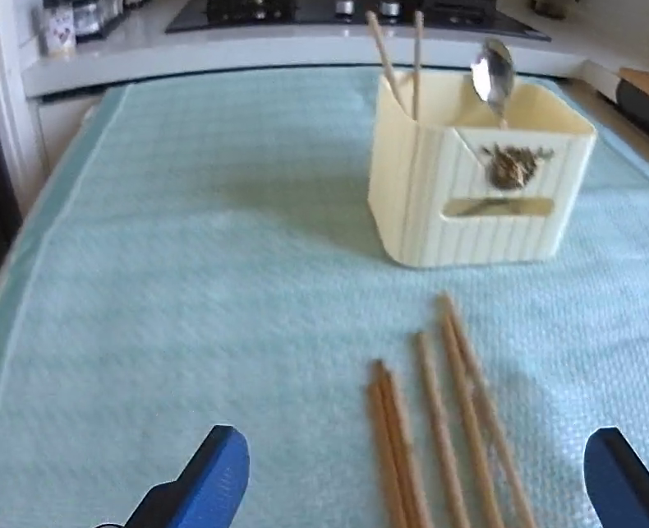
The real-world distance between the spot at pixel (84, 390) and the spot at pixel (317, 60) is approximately sixty-five centimetres.
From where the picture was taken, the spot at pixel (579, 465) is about twenty-six centimetres away.
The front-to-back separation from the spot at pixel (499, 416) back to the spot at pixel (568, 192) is eight centimetres.
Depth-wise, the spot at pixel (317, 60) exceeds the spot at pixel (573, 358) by forty-six centimetres.
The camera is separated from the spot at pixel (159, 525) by eight centimetres.
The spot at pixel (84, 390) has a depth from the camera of thirty-one centimetres.
